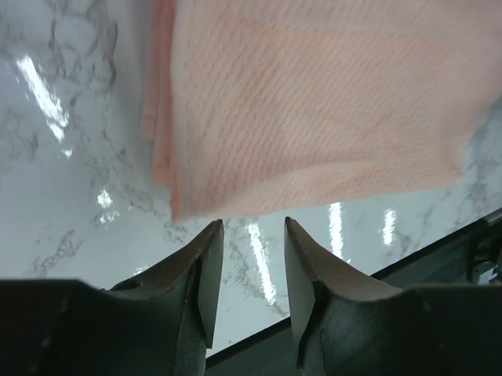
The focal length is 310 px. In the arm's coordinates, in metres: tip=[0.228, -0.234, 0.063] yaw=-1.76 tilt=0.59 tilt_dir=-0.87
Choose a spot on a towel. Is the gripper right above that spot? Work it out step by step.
Towel: pixel (285, 103)
Where the gripper would land: (234, 204)
Error right in the image ≈ 0.035 m
Error up in the image ≈ 0.051 m
Image right, in the arm's axes = (cos(yaw), sin(yaw)) = (cos(-1.76), sin(-1.76)) = (-0.188, -0.982)
Image up, in the arm's axes = (-sin(yaw), cos(yaw)) = (0.982, -0.188)
Move = error right × image right + error up × image up = 0.035 × (-0.188, -0.982) + 0.051 × (0.982, -0.188) = (0.044, -0.044) m
Target = tip + move = (0.228, -0.234) + (0.044, -0.044) = (0.272, -0.278) m
Length of the move = √(0.044² + (-0.044)²) = 0.062 m
Lined up (within 0.02 m)? 0.062 ≥ 0.02, so no
